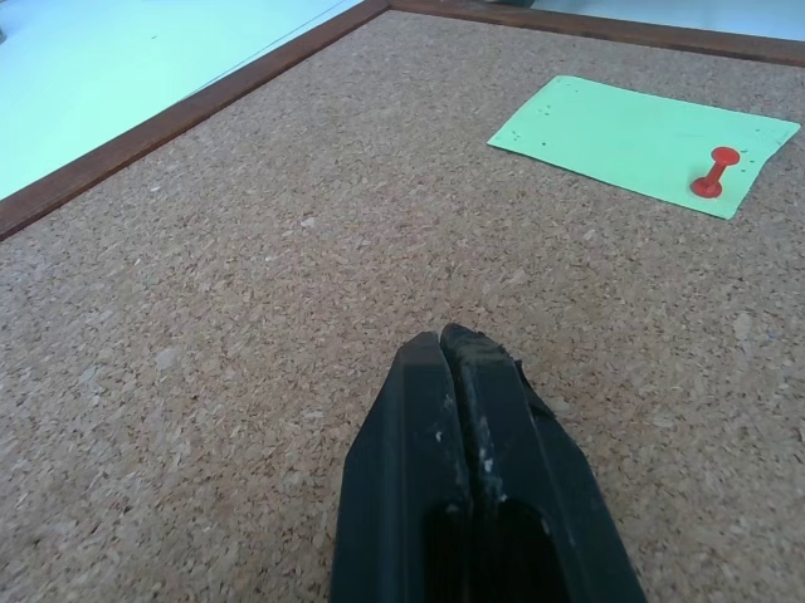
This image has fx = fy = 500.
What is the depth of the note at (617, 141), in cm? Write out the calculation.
True size ≈ 7.8 cm
Edges: (510, 119), (760, 171)
Size in pixels = sqrt((760 - 510)^2 + (171 - 119)^2) = 255 px
Depth = focal length * true size / size in pixels = 500 * 7.8 / 255 = 15.3 cm
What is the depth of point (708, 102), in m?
0.172
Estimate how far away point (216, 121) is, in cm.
18.9
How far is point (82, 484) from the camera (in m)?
0.095
